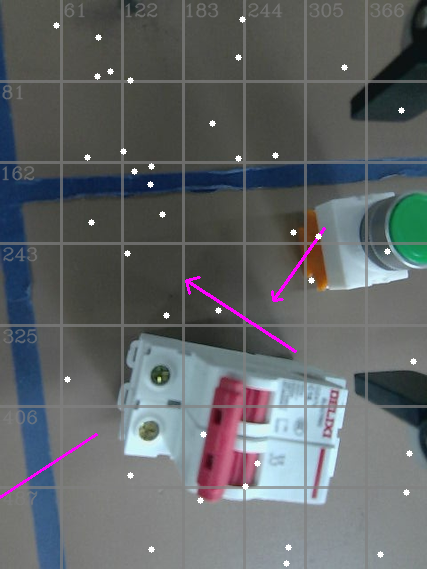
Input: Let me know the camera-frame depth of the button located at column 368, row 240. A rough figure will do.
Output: 15 cm
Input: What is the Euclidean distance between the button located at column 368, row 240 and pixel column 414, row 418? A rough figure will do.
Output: 6 cm
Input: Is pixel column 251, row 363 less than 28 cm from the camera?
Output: Yes
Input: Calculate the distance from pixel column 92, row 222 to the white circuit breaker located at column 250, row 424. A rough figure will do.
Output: 10 cm
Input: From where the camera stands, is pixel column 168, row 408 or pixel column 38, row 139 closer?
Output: Pixel column 168, row 408
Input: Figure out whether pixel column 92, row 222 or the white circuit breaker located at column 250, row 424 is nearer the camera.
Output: The white circuit breaker located at column 250, row 424
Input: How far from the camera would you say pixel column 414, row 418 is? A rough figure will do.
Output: 11 cm
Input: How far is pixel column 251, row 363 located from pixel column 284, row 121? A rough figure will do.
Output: 12 cm
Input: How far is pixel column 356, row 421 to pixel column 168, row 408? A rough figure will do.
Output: 11 cm
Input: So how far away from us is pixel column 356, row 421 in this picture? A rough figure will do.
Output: 20 cm
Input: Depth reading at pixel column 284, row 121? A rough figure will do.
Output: 19 cm
